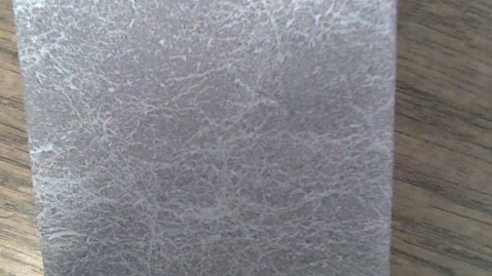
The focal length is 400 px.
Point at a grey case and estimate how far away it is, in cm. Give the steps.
Pixel: (207, 71)
Opposite edges: (34, 176), (391, 176)
Size in the image = 391 - 34 = 357 px
Actual size ≈ 6.4 cm
Depth = focal length · actual size / size in the image = 400 · 6.4 / 357 = 7.2 cm
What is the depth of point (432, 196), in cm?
9.8
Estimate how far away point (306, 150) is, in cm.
6.8
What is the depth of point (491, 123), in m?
0.09
